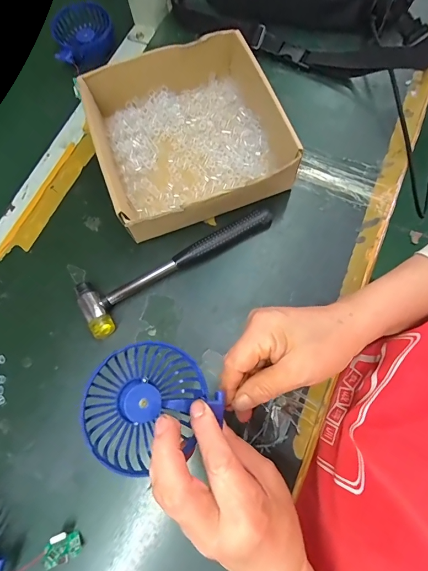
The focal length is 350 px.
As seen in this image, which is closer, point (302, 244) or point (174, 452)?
point (174, 452)

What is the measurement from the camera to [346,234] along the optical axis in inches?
15.98

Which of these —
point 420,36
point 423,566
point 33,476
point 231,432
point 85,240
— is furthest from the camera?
point 420,36

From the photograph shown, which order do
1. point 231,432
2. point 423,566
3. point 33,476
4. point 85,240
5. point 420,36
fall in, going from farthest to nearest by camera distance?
point 420,36 → point 85,240 → point 33,476 → point 231,432 → point 423,566

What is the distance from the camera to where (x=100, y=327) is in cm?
36.4

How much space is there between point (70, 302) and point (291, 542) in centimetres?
30.6

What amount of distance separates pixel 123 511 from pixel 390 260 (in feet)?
3.594

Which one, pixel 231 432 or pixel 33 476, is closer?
pixel 231 432

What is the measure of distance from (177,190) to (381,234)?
0.247 m

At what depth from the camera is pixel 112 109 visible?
448 mm

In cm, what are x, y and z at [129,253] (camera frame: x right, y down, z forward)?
(-9.9, -3.8, 40.8)

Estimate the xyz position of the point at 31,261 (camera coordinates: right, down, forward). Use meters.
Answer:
(-0.212, -0.028, 0.405)

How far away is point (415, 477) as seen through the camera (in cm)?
21.3

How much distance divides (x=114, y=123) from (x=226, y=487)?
1.372 ft

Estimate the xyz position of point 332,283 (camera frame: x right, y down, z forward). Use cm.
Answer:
(13.3, -0.2, 39.1)

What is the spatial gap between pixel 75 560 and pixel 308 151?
496 millimetres

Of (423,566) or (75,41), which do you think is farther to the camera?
(75,41)

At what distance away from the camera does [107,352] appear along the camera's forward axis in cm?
37.2

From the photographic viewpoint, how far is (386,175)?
16.85 inches

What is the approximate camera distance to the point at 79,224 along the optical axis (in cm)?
41.9

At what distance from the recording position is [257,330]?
0.273 m

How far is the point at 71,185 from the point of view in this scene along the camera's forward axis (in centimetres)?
43.0

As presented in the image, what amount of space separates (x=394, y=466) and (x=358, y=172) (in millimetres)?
331
